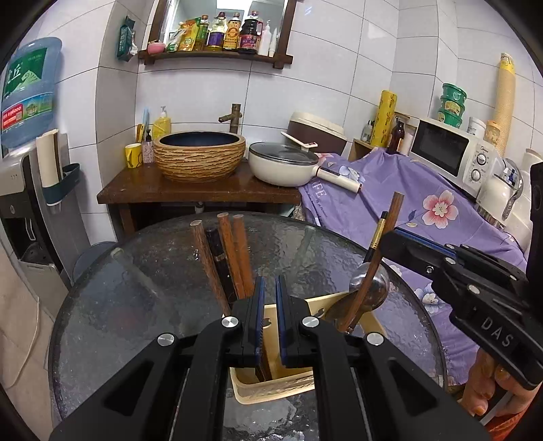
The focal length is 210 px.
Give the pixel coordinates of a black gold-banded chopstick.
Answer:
(378, 233)

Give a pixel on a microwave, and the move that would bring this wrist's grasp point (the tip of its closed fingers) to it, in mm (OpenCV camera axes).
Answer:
(441,149), offset (777, -393, 531)

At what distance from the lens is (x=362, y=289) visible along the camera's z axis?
14.4 cm

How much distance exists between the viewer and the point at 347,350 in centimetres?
6.4

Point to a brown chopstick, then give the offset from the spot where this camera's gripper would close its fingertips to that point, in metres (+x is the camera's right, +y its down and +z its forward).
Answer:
[393,210], offset (0.078, -0.046, -0.014)

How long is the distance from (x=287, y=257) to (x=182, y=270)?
234mm

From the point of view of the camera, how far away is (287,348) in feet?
0.223

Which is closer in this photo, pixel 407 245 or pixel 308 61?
pixel 407 245

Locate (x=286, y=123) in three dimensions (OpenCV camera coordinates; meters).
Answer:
(0.086, -0.575, 1.038)

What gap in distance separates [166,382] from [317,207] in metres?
0.773

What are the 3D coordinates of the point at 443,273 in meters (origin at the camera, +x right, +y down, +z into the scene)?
(0.090, 0.024, 0.079)

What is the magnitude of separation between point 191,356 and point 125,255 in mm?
434

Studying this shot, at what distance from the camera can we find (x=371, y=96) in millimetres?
1008

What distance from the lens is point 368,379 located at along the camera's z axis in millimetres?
50

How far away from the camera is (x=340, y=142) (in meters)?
0.928

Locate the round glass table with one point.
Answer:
(135, 288)

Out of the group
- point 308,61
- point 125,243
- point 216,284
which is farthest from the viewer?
point 308,61

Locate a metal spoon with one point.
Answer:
[373,285]

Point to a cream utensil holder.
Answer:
(272, 390)

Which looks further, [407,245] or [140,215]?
[140,215]

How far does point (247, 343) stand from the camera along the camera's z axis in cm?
7.1

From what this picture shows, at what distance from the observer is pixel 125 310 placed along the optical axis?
280 mm

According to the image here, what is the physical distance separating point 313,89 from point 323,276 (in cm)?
101.3
